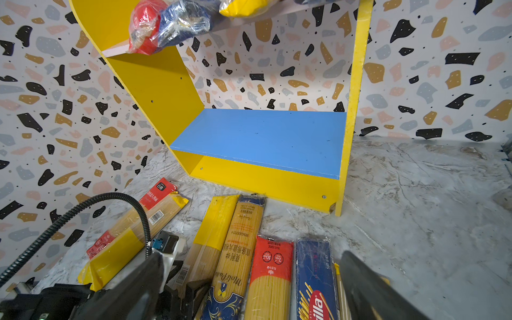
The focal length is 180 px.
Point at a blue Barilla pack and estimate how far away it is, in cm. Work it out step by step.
Pixel: (317, 304)
Endpoints: (296, 279), (334, 279)
Size in the image = 334 - 296 = 38 px
Actual size ≈ 6.8 cm
Distance = focal length · actual size / size in the image = 180 · 6.8 / 38 = 32.2 cm
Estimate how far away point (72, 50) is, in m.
0.605
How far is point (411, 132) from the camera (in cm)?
53.7
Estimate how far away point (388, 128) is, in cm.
55.5
